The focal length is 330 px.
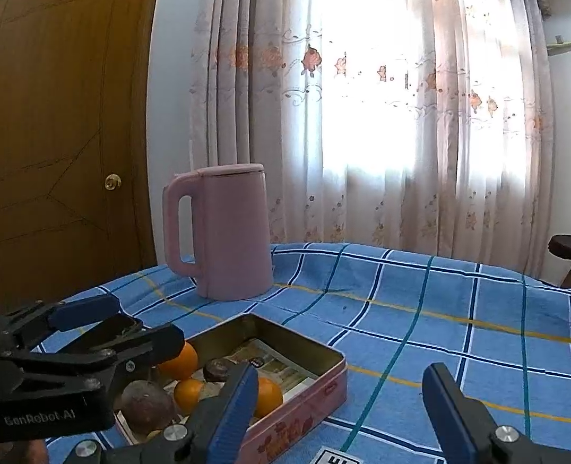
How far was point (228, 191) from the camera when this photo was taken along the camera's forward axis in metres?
0.501

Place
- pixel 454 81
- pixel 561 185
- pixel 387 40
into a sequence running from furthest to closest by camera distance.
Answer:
pixel 561 185, pixel 454 81, pixel 387 40

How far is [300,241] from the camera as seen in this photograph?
125.1 cm

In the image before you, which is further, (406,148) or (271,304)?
(406,148)

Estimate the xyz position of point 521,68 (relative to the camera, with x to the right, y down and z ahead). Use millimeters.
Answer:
(1485, -1197, 1565)

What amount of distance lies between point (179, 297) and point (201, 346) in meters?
0.227

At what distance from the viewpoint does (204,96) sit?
3.272 ft

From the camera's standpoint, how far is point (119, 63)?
0.968 meters

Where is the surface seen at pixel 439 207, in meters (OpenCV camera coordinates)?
(0.731, -0.137, 1.444)

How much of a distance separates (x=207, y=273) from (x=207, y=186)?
0.141 meters

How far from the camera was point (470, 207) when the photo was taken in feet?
5.179

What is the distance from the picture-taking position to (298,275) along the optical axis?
1.899 feet

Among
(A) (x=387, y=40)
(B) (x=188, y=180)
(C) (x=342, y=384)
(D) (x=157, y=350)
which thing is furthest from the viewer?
(A) (x=387, y=40)

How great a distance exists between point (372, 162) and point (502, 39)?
4.516 ft

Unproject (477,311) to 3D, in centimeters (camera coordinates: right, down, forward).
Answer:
(26.2, 10.4, 38.2)

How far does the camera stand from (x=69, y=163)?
3.062 ft

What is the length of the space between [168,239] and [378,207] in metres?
1.052

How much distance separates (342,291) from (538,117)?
222.2cm

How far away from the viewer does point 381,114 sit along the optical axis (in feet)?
4.295

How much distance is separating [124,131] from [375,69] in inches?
39.97

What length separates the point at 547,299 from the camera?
0.333 meters

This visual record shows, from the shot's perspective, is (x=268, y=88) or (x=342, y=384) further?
(x=268, y=88)

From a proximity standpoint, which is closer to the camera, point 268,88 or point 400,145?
point 268,88
